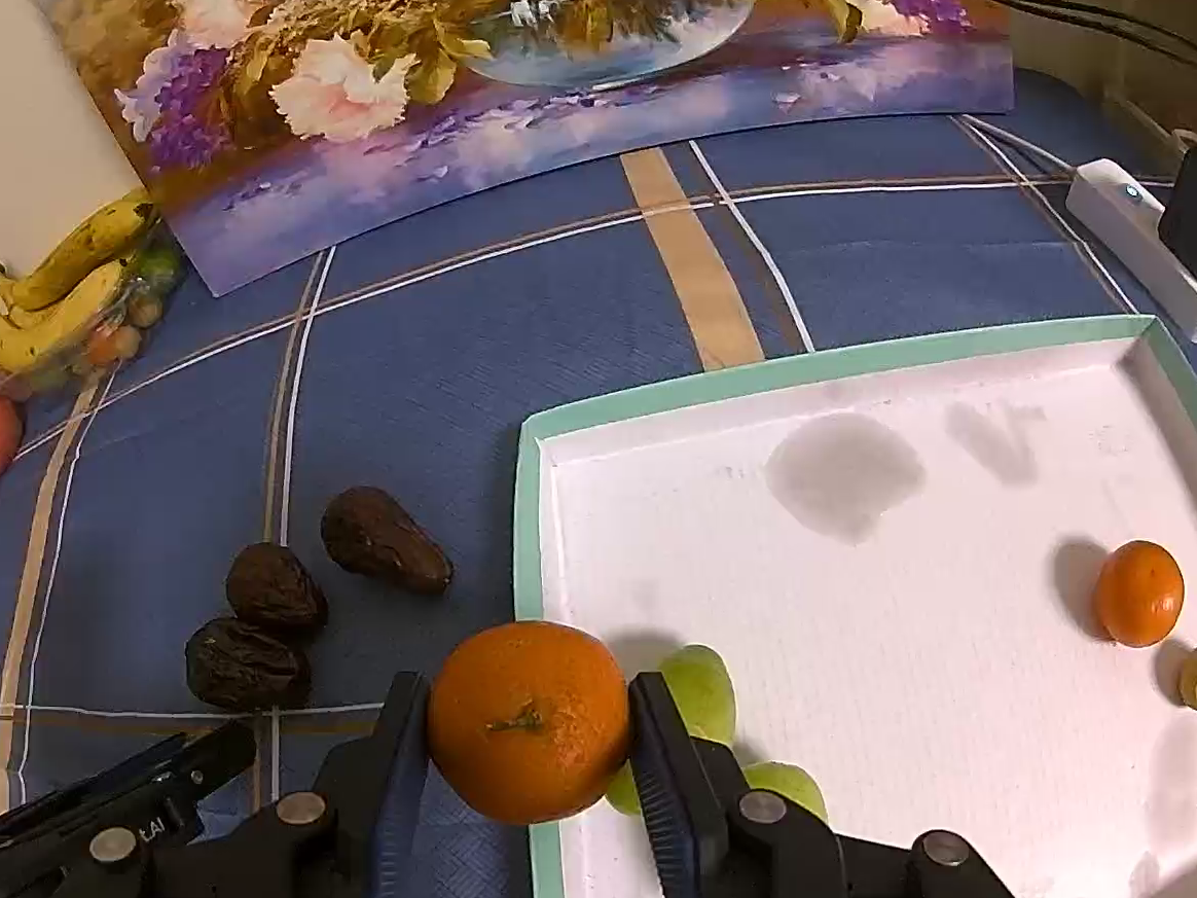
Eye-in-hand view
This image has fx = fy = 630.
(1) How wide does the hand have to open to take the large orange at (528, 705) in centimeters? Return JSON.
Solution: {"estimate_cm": 3.6}
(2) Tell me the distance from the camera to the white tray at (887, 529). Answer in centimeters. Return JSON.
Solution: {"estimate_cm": 19.4}
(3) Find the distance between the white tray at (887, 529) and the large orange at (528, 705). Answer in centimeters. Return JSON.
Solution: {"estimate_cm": 15.7}
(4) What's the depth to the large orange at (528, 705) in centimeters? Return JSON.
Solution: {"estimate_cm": 10.5}
